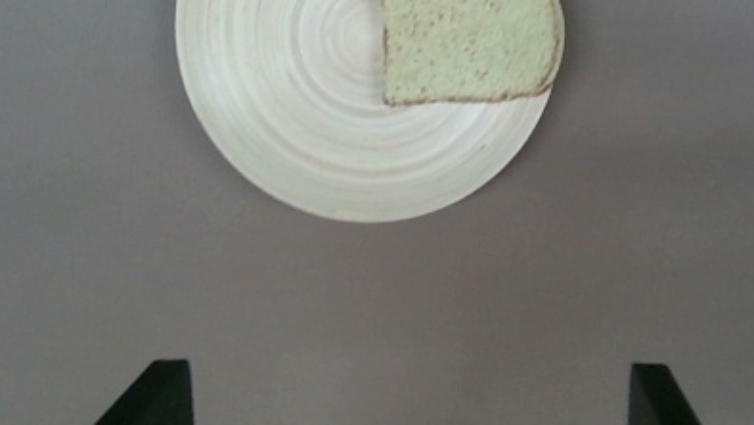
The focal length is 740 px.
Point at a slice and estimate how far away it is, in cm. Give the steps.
Position in the image: (471, 27)
Opposite edges: (383, 32), (563, 32)
Size in pixels = 563 − 383 = 180 px
Actual size ≈ 14.1 cm
Distance from the camera = focal length × actual size ÷ size in pixels = 740 × 14.1 ÷ 180 = 58.0 cm
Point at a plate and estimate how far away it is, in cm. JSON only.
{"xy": [280, 22], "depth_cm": 60.1}
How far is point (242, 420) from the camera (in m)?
0.680
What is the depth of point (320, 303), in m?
0.663
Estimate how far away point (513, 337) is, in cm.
67.2
